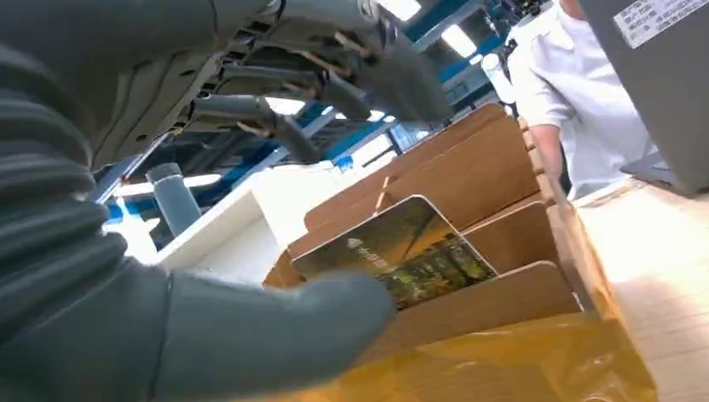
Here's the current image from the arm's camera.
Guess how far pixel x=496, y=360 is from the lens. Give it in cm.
12.5 centimetres
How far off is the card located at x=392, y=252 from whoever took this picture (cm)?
12.1 centimetres
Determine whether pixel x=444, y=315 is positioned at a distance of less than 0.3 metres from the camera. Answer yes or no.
yes
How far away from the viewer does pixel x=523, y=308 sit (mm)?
119 millimetres
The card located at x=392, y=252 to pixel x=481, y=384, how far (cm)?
6.0 centimetres
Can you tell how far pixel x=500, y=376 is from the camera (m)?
0.125 metres
